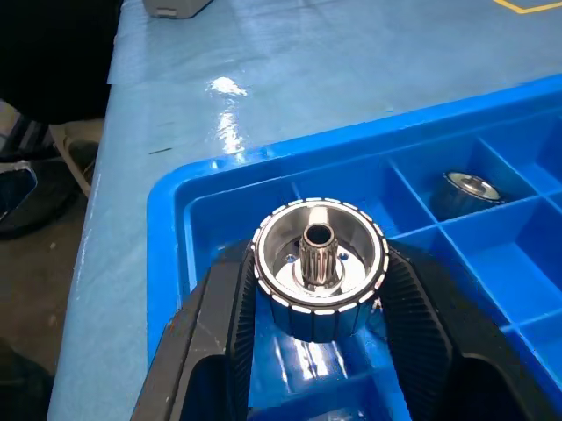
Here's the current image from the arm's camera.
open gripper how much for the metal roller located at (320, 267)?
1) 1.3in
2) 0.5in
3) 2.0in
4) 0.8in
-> 1
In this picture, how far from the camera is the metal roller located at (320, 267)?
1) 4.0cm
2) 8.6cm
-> 2
